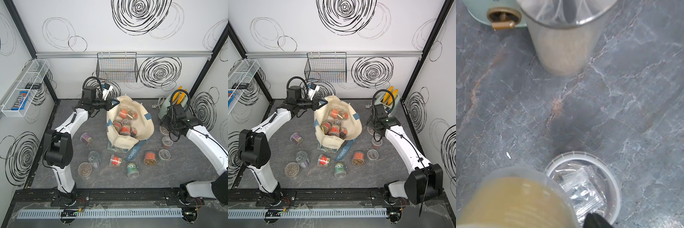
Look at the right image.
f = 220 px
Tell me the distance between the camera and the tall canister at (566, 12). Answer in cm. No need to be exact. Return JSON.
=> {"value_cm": 13}
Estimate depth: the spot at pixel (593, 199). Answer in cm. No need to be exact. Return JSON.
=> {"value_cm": 22}
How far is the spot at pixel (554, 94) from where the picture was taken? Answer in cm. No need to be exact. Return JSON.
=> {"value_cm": 28}
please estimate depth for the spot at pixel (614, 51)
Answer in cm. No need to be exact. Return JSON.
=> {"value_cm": 28}
